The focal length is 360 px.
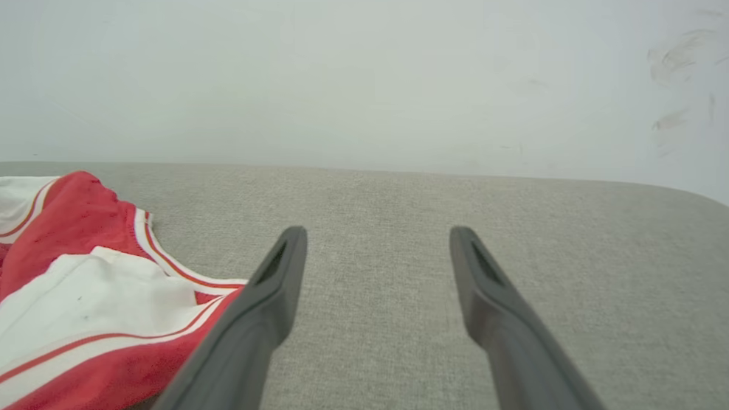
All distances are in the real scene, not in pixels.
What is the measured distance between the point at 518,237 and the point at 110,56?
674mm

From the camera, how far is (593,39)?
0.481m

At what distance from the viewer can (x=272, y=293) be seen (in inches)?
3.35

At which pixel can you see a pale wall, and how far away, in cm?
(375,51), 53.1 cm

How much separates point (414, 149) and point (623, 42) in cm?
32.0

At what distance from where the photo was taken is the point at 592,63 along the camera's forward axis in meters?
0.495

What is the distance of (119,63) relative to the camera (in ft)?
1.952

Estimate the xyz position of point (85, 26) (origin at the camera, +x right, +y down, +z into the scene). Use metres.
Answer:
(-0.441, -0.284, 0.574)

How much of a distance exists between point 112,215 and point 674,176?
745mm

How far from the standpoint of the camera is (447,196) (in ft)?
1.180

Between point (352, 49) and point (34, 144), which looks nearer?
point (352, 49)

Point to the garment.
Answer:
[14,309]

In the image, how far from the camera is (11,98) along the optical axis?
65.9cm

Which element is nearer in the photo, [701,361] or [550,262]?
[701,361]

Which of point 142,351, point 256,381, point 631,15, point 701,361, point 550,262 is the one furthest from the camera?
point 631,15

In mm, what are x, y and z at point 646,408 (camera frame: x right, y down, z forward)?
(145, 104, 172)

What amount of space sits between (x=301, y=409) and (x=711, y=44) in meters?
0.655

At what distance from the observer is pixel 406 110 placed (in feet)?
1.847

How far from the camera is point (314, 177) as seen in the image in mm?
414
